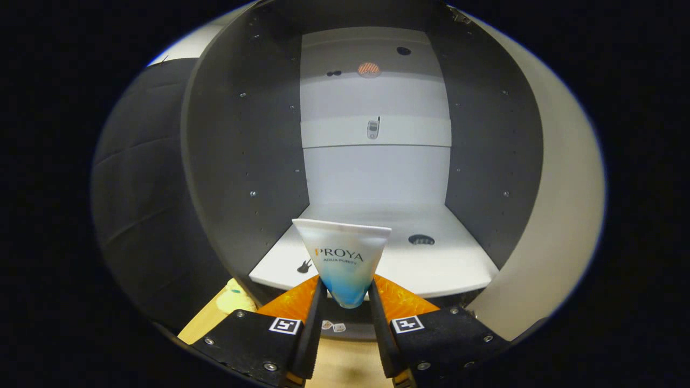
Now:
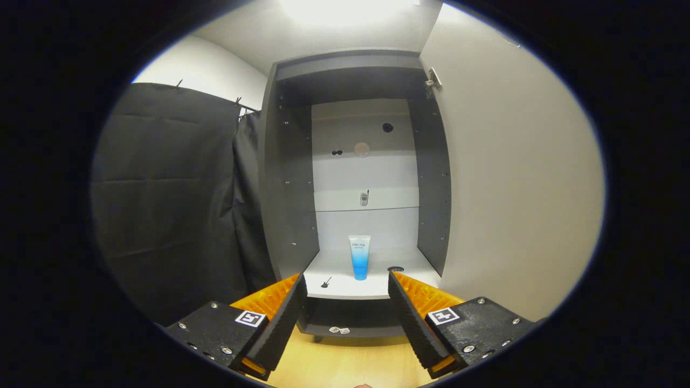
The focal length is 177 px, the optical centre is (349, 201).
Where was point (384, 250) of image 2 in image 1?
[399, 208]
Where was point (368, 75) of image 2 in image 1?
out of view
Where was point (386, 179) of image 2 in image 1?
[405, 105]
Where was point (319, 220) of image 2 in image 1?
[309, 162]
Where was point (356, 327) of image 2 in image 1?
[355, 323]
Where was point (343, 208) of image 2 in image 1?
[342, 142]
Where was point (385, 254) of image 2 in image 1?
[402, 215]
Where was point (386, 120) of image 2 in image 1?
[400, 44]
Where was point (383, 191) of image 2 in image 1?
[400, 120]
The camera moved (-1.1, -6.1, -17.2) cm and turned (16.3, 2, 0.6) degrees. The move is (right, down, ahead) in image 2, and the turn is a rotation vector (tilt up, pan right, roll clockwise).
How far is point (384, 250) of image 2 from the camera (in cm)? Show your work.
Match in image 1: (399, 208)
Lens distortion: too large to triangulate
Depth by eye ~ 55.4 cm
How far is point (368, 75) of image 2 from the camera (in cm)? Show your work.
Match in image 1: out of view, so can't triangulate
Depth by eye ~ 31.5 cm
